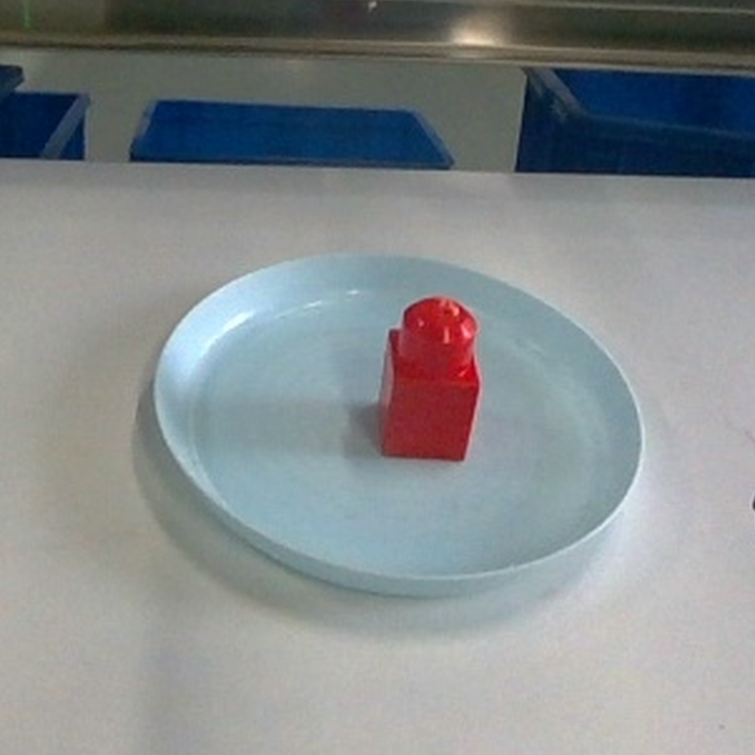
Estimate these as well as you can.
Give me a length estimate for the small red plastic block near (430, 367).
about 5.9 cm
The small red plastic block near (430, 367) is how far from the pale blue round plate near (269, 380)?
about 7.7 cm
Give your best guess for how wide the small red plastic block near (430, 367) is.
about 3.3 cm
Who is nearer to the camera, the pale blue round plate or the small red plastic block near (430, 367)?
the small red plastic block
